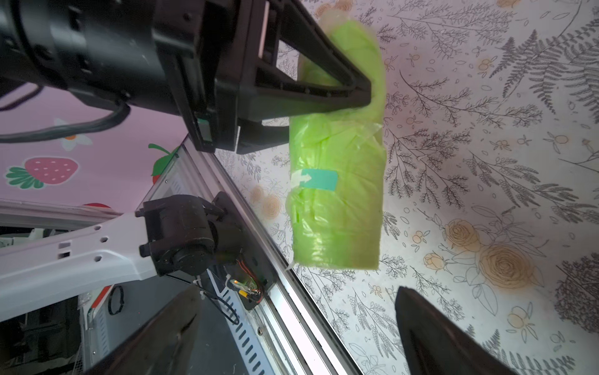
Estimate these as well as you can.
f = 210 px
Between point [457, 251] and point [314, 40], the greater distance from the camera belongs to point [457, 251].
Measured from the camera, point [321, 286] is 0.283 m away.
Seen from the camera, of point [390, 125] and point [272, 52] the further one is point [390, 125].
From where the picture was taken, point [83, 307] is about 0.582 m away.
Point [239, 361] lies at roughly 0.314 m from the camera.
In the real scene, point [390, 125] and point [272, 52] are separated by 0.225 m, point to point.
